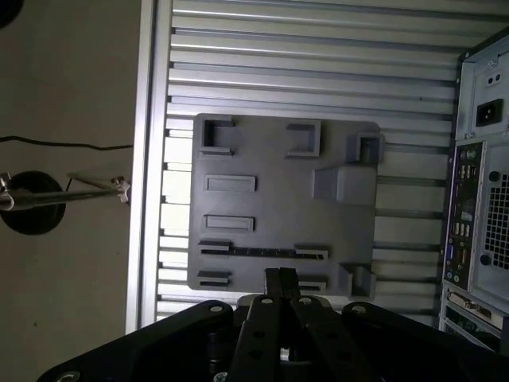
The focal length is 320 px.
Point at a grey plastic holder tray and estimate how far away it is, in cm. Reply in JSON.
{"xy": [283, 187], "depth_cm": 36.4}
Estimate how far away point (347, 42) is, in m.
0.365
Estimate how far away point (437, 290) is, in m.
0.380
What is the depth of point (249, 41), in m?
0.366
